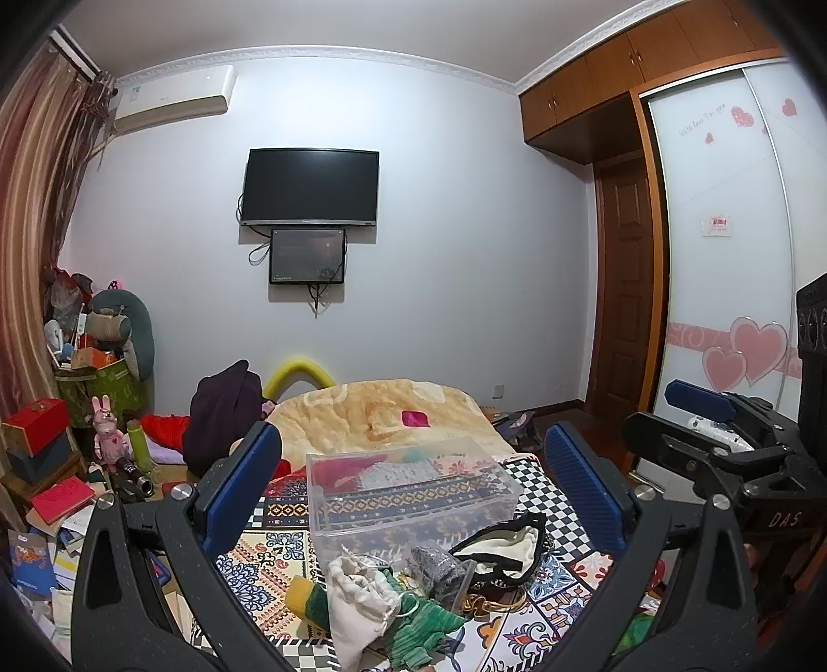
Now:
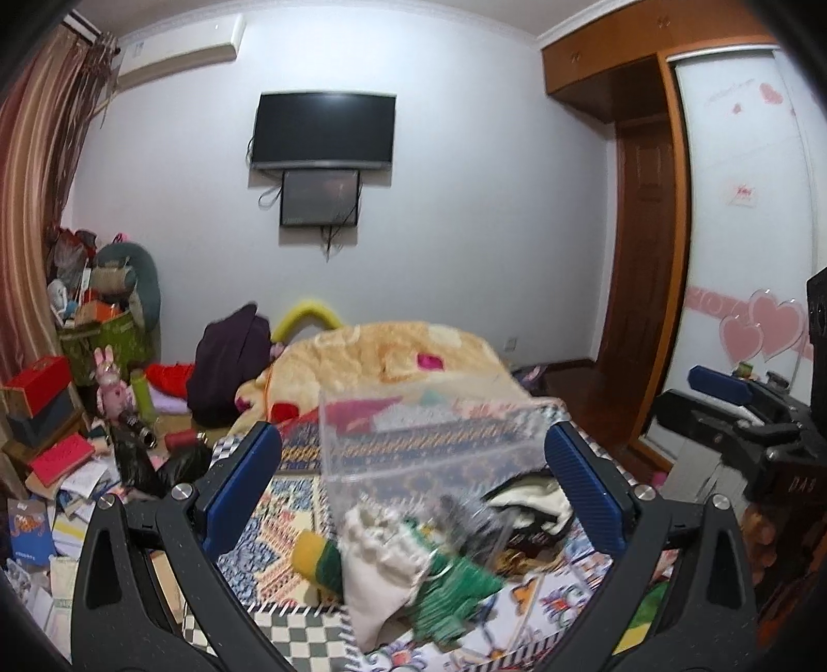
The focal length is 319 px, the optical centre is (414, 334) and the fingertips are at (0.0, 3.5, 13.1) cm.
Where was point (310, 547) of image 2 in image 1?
[301, 590]
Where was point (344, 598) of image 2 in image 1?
[330, 632]
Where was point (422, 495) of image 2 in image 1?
[400, 548]
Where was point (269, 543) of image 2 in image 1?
[266, 587]
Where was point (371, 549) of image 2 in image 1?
[350, 592]
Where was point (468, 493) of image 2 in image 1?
[439, 546]
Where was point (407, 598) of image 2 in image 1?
[379, 630]
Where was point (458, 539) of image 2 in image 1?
[427, 585]
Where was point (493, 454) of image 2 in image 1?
[467, 509]
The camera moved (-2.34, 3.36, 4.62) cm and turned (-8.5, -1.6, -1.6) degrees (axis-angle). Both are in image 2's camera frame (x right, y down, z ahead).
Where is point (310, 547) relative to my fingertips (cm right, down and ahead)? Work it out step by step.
Same point in image 1: (301, 590)
Lens distortion: too large to triangulate
Depth: about 18.9 cm
Right of the camera: about -7.7 cm
Down from the camera: about 15.9 cm
Offset = (right, down, depth) - fingertips = (-7.7, 15.9, 18.9) - (0.0, 3.5, 13.1) = (-7.7, 12.4, 5.8) cm
Would closing now pinch that exact spot? no
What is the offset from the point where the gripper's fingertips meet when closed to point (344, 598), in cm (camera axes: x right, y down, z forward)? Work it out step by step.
Same point in image 1: (330, 632)
Lens distortion: too large to triangulate
Depth: about 17.5 cm
Right of the camera: about -5.3 cm
Down from the camera: about 20.2 cm
Offset = (right, down, depth) - fingertips = (-5.3, 20.2, 17.5) - (0.0, 3.5, 13.1) = (-5.3, 16.7, 4.4) cm
Would closing now pinch that exact spot? no
